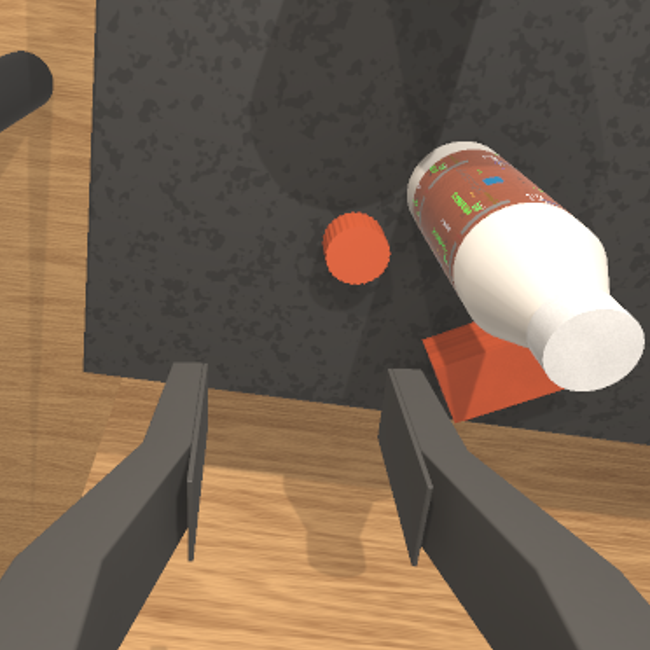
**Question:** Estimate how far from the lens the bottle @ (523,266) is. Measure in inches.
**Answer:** 8in

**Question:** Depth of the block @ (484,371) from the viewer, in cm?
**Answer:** 35cm

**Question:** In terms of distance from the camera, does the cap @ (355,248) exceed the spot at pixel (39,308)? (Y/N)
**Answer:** N

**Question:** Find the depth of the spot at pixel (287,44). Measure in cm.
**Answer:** 27cm

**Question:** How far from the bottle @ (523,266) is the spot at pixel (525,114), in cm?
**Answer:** 13cm

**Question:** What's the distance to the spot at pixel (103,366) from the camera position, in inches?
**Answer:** 14in

